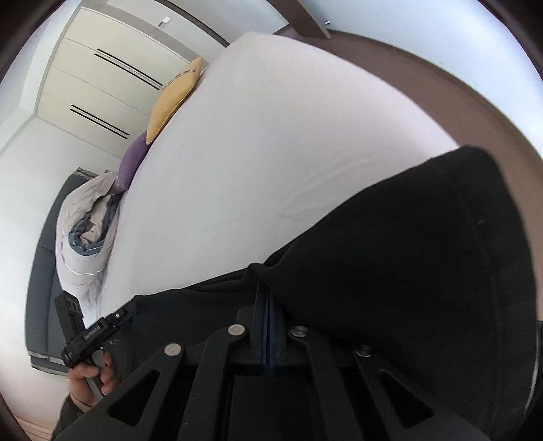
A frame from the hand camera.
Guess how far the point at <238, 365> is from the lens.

6.4 centimetres.

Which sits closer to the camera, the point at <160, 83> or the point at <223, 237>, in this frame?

The point at <223, 237>.

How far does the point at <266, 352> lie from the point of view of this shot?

7.0 centimetres.

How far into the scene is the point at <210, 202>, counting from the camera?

26.6 centimetres.

